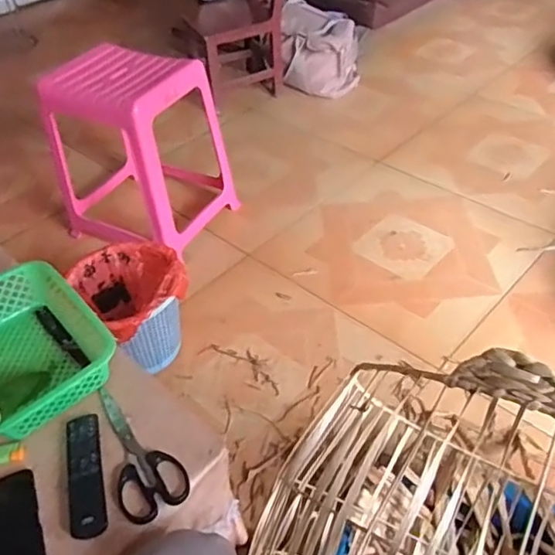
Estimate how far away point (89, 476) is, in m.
0.634
